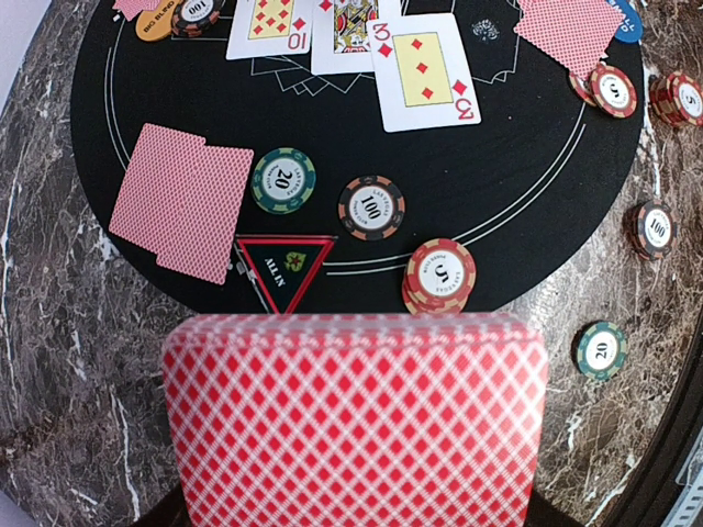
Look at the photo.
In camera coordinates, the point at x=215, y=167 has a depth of 23 centimetres.
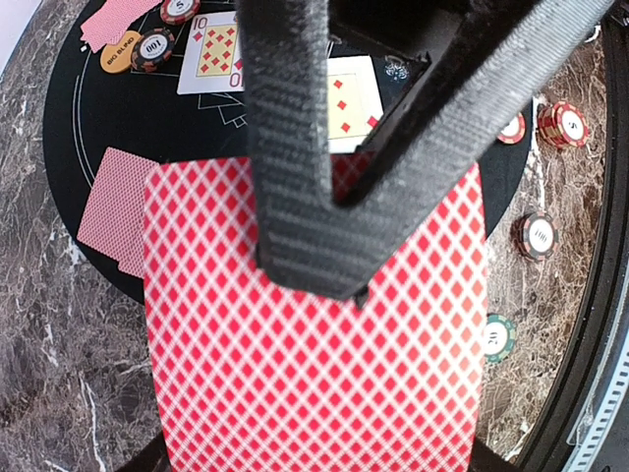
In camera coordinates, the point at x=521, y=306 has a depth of 24 centimetres.
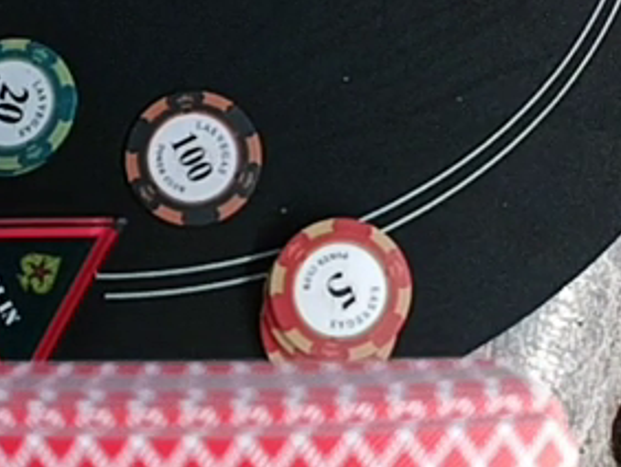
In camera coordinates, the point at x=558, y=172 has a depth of 23 centimetres.
